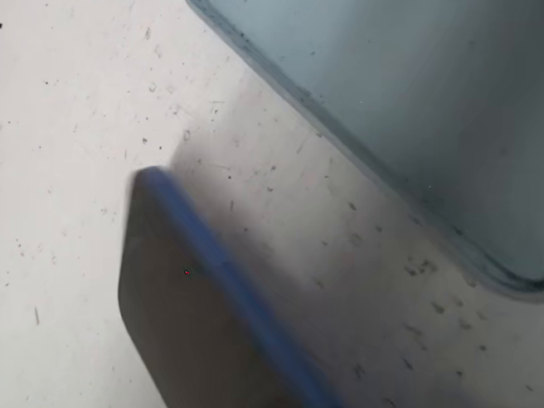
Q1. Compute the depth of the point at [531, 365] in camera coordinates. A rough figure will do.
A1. 130 mm.

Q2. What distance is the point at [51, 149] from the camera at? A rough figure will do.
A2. 260 mm.

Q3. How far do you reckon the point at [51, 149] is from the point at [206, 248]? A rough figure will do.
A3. 122 mm.

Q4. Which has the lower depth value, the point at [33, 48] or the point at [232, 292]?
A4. The point at [232, 292].

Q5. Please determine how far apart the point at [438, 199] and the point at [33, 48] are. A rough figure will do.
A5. 229 mm.

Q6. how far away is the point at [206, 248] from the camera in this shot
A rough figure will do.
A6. 183 mm.

